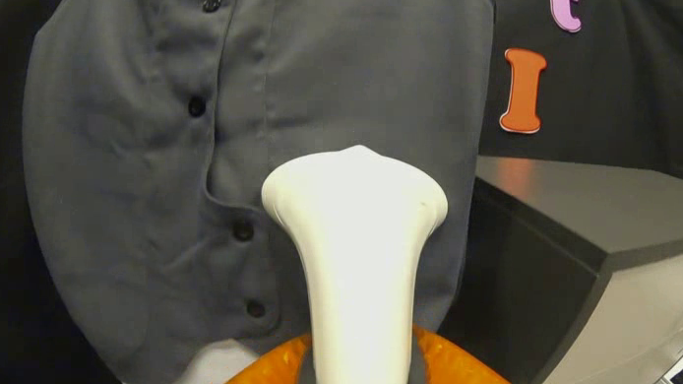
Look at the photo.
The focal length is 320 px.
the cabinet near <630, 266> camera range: 170 mm.
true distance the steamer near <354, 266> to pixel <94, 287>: 313 mm.
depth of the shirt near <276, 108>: 234 mm.
